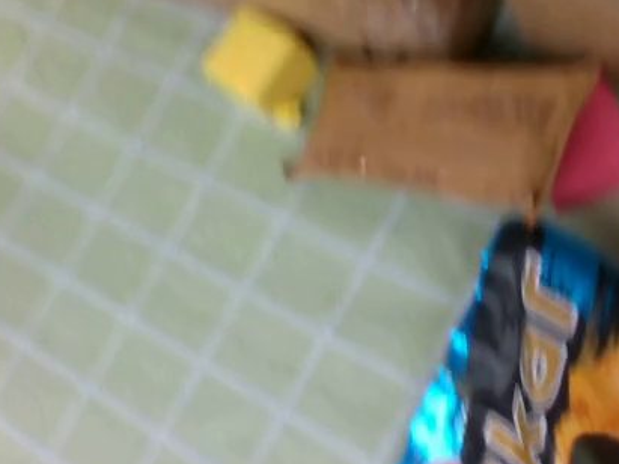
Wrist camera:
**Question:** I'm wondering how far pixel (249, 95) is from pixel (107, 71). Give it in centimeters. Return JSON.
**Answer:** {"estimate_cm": 11.6}

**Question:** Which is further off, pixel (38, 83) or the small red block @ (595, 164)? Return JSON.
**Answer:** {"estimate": "pixel (38, 83)"}

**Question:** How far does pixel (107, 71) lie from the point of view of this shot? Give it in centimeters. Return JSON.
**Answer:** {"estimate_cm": 50.0}

